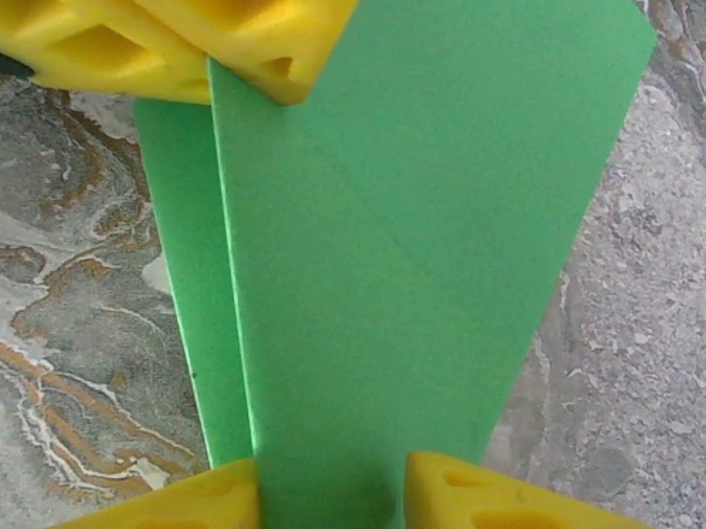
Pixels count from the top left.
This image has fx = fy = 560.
Estimate how far the worktop @ 20,287 lies from point 529,119 in the physical scene. -> Approximately 11 cm
How do point 529,119 and point 44,237 compare, which is closer to the camera? -> Point 44,237
Tell me how far it is between point 61,95 and point 44,237. -> Approximately 3 cm
Depth reading at point 411,7? -> Approximately 11 cm
Camera-to-worktop @ 20,287 range? -> Approximately 10 cm
Along the viewing direction, how far away is point 91,151? -> Approximately 10 cm
Find the distance between point 213,241 and the camera. -> Approximately 11 cm
In three-dimensional space, how far apart are point 189,302 and point 411,7? -> Approximately 7 cm
